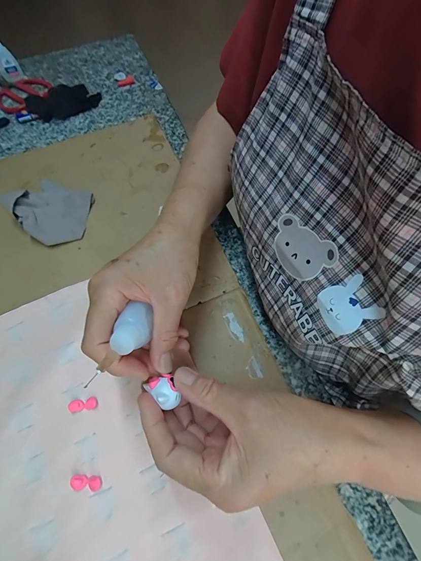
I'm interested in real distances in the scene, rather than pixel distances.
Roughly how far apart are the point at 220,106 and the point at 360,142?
8.87 inches

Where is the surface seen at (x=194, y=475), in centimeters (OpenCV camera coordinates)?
(-0.9, 11.1, 16.2)

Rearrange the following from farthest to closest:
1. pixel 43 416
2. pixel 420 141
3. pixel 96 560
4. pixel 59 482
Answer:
1. pixel 43 416
2. pixel 59 482
3. pixel 96 560
4. pixel 420 141

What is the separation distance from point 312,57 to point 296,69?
0.43 inches

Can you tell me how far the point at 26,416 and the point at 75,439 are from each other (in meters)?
0.050

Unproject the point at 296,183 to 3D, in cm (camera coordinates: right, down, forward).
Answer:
(6.1, -6.8, 19.9)

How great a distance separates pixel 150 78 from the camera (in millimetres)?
522

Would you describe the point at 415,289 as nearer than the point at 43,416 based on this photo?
Yes

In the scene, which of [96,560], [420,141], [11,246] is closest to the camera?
[420,141]

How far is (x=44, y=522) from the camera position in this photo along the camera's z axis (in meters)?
0.215

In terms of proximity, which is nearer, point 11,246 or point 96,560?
point 96,560

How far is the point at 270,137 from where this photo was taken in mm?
209

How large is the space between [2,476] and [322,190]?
0.327 meters

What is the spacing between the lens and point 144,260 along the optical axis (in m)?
0.201

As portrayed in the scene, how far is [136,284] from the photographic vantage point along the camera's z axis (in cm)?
19.6

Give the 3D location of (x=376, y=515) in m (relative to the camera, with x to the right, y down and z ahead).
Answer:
(0.124, 0.175, 0.213)

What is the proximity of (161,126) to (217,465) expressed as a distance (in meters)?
0.461

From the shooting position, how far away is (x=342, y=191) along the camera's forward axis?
0.589 feet

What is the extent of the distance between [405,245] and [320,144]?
3.34 inches

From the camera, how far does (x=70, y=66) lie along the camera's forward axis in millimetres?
564

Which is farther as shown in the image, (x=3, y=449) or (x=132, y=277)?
(x=3, y=449)

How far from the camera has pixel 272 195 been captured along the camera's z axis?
218 millimetres

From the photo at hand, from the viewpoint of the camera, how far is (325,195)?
0.186m
